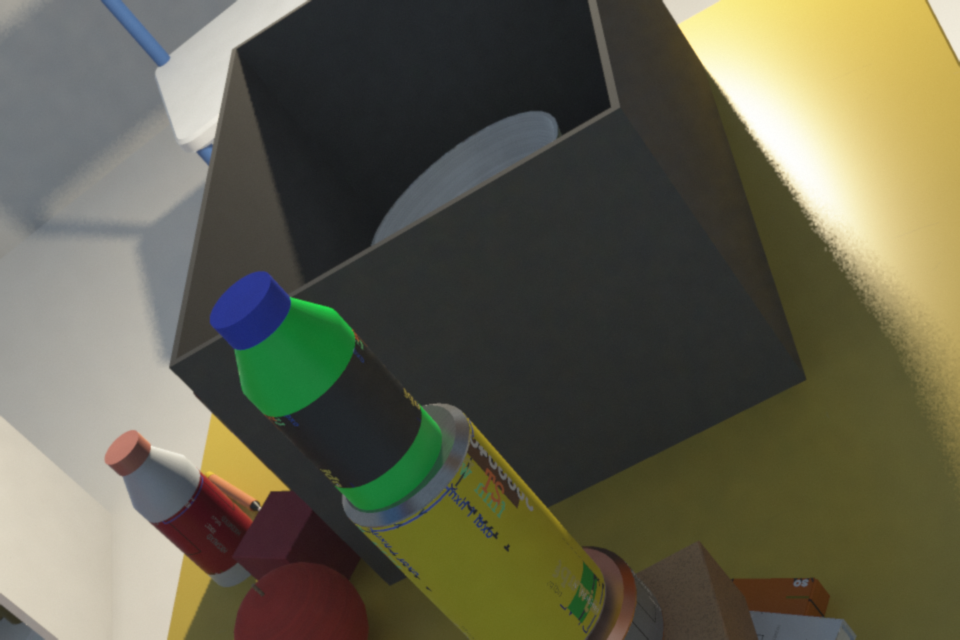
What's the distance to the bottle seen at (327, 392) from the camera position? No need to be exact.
61cm
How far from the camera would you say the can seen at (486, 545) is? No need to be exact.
65cm
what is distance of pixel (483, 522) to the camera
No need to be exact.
65cm
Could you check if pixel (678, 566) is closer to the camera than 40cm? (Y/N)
N
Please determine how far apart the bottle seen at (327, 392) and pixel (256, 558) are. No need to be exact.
43cm
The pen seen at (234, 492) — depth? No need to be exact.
117cm
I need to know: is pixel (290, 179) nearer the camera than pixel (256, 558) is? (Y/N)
N
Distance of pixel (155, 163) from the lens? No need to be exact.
381cm
